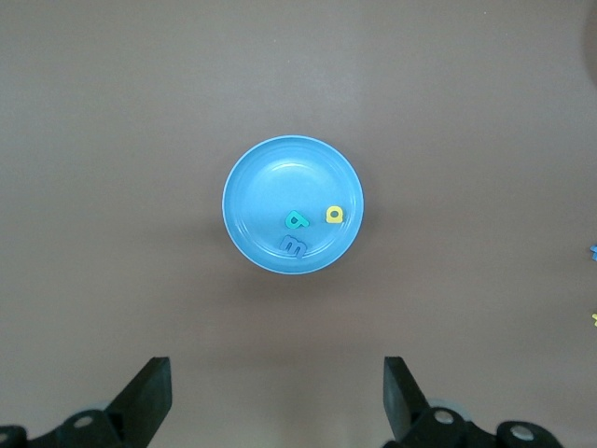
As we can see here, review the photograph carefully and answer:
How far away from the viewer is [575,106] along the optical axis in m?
0.515

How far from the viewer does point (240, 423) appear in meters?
0.608

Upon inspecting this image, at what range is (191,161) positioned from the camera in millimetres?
516

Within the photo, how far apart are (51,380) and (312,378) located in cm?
42.2

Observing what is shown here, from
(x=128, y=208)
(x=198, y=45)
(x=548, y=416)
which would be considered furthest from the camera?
(x=548, y=416)

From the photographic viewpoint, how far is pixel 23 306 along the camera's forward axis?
554 millimetres

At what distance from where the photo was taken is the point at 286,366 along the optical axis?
1.923 ft

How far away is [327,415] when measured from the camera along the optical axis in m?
0.608

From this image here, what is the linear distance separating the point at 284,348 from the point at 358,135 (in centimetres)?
34.9

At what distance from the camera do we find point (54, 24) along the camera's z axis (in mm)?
475

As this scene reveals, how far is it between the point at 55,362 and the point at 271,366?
347 mm

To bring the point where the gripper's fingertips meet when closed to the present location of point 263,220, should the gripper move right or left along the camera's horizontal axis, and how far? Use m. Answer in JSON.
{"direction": "left", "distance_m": 0.045}

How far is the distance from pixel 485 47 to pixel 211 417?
2.320 ft

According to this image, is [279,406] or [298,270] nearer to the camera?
[298,270]

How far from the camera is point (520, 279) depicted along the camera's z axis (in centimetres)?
56.7

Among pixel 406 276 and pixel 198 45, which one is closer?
pixel 198 45

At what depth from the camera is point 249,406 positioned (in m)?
0.601

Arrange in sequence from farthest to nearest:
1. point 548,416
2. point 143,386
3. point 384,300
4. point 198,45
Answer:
point 548,416
point 384,300
point 198,45
point 143,386

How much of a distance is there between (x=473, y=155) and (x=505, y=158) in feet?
0.158

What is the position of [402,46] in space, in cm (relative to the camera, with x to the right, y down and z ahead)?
(13.9, -24.9, 49.2)

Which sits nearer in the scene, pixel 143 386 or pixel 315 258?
pixel 143 386

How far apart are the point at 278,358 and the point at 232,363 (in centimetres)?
7.4

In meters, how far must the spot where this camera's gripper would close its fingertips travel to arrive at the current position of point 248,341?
0.434

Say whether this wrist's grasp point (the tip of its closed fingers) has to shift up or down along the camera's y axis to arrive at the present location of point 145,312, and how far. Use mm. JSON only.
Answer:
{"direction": "down", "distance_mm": 69}

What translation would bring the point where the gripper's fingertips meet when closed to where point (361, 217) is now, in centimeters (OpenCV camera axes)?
(9.5, -7.7, 34.8)

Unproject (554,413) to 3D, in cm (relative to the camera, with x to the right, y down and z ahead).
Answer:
(43.7, 32.1, 62.0)

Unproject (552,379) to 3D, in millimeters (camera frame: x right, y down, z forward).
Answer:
(425, 256, 606)
